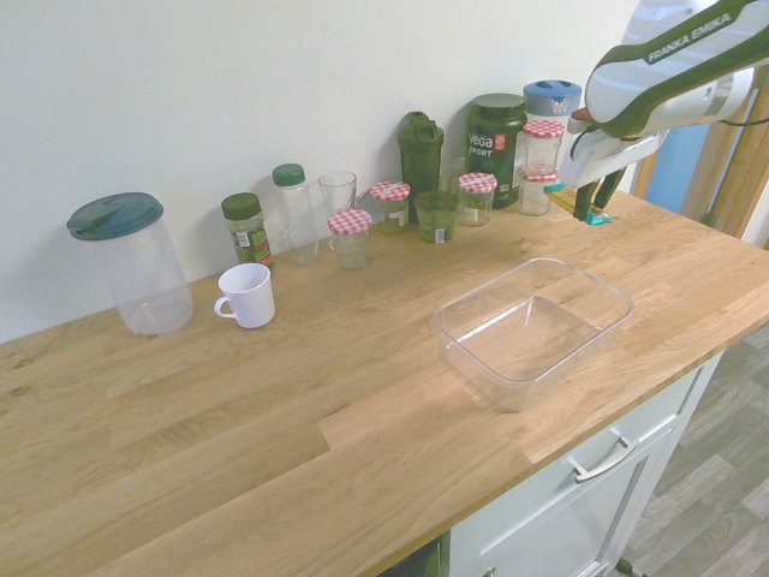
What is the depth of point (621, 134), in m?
0.55
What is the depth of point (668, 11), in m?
0.55
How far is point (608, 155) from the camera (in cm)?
70.5
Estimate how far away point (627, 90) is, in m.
0.51
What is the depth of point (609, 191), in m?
0.79
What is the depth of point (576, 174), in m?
0.69
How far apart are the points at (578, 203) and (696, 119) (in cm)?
25.5
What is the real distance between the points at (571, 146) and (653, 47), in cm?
19.9
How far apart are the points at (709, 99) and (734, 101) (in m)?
0.04
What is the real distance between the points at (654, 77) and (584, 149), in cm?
18.9
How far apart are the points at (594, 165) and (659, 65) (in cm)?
23.1
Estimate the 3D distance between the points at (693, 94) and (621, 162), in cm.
21.3
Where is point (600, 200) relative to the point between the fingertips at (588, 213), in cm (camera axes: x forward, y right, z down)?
-1.1, 1.6, -2.1
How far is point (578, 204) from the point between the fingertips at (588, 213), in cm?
3.9
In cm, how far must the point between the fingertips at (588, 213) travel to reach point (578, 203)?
4.1
